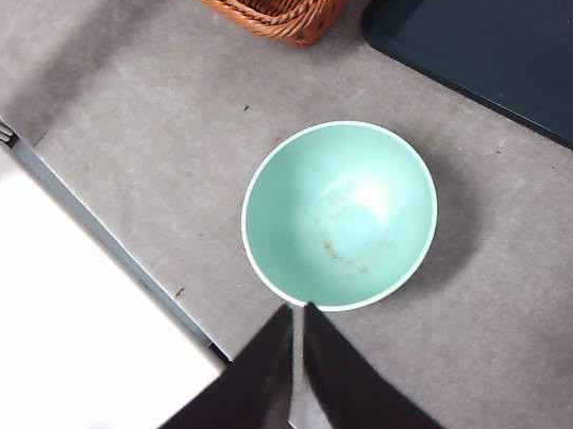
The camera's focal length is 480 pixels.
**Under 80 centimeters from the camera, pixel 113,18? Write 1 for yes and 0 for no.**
1

